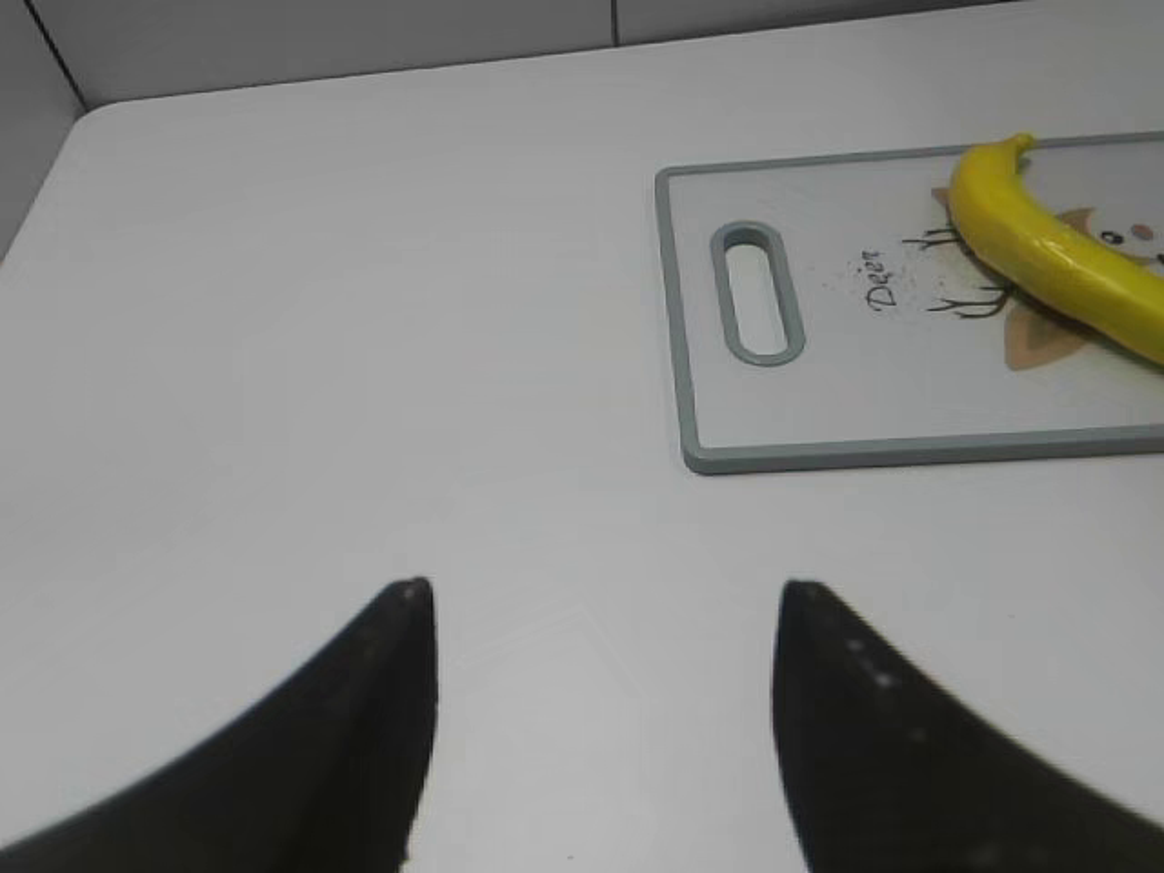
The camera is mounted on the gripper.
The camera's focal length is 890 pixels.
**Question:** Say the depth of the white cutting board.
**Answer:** 17.7 inches.

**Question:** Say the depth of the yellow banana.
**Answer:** 17.0 inches.

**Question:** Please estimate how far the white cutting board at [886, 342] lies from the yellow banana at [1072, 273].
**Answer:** 3.5 inches.

